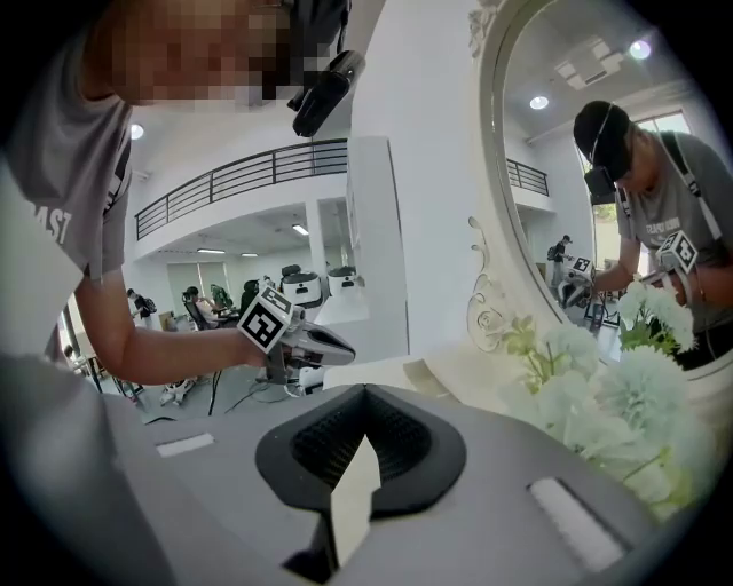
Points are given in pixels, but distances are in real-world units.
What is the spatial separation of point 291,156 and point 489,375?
430.0cm

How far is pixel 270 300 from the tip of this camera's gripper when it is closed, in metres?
0.199

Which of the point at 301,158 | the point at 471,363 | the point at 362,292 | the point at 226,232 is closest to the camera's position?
the point at 471,363

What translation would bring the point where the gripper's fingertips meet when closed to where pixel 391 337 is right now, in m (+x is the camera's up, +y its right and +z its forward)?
(-0.223, 0.171, 1.029)

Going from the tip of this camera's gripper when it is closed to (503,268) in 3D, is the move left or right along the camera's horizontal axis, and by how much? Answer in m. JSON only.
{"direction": "right", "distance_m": 0.261}

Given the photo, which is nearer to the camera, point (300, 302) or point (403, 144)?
point (403, 144)

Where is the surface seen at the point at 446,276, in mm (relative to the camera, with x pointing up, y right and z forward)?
(64, 256, 526)

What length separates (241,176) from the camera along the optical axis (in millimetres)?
2731

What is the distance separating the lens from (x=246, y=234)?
386.7 cm

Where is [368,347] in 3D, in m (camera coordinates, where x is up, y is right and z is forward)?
(-0.346, 0.011, 1.137)

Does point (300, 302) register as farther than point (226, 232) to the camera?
No

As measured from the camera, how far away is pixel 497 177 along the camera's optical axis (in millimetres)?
243

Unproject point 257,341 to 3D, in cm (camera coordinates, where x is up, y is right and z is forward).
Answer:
(-6.8, -16.2, 22.7)

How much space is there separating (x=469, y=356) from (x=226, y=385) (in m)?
2.463

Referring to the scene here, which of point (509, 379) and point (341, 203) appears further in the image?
point (341, 203)

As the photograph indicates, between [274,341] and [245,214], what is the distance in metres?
3.812

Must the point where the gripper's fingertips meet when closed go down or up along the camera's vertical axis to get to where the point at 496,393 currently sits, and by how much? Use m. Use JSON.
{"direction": "down", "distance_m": 0.145}

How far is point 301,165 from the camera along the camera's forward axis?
9.459ft

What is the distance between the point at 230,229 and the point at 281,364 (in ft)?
15.085

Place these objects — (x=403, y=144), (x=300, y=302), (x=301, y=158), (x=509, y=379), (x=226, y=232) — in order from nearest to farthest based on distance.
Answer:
(x=509, y=379) < (x=403, y=144) < (x=300, y=302) < (x=301, y=158) < (x=226, y=232)

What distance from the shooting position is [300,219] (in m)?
3.744

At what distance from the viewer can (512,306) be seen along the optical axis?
26.1 centimetres

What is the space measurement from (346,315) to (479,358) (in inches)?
38.15

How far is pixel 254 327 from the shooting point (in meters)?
0.224

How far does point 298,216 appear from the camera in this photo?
11.716 feet

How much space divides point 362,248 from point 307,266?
6.618 meters

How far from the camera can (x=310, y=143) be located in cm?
281.7
